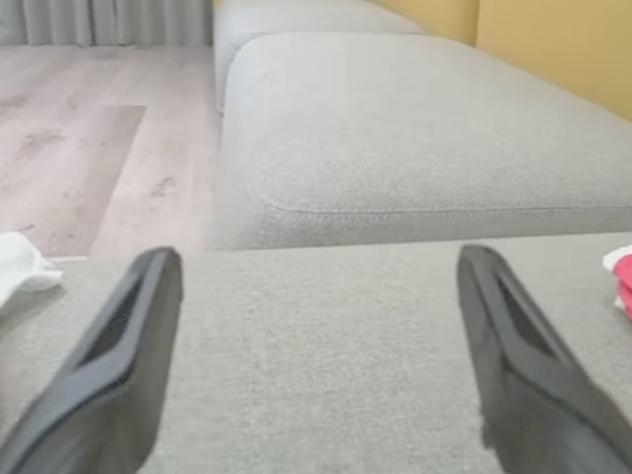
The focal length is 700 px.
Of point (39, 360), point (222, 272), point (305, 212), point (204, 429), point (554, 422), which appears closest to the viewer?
point (554, 422)

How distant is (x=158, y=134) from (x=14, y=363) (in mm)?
1825

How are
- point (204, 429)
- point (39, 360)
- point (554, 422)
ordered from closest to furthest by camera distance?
point (554, 422), point (204, 429), point (39, 360)

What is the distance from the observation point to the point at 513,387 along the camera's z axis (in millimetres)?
81

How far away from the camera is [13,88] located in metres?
2.573

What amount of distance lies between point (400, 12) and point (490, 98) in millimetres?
1431

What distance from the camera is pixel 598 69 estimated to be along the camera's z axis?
3.745 ft

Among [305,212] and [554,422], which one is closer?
[554,422]

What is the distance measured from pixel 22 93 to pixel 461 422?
2.587 meters

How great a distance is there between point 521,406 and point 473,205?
0.599 meters

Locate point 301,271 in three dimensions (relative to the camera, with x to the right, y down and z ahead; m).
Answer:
(-0.009, 0.022, 0.441)

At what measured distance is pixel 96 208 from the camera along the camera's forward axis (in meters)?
1.538

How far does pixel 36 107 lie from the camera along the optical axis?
7.670 ft

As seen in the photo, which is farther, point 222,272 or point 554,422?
point 222,272

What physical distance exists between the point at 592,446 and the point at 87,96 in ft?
8.694

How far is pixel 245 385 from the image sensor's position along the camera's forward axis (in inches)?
12.36

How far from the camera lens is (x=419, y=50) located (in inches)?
52.33

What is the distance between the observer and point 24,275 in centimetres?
39.0

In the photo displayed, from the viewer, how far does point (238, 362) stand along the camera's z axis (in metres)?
0.331

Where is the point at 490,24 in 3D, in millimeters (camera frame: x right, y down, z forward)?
(409, -495, 1604)

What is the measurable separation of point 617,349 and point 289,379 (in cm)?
16.1

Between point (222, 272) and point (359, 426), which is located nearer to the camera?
point (359, 426)

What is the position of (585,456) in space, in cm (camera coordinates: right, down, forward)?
(2.7, 2.2, 7.0)
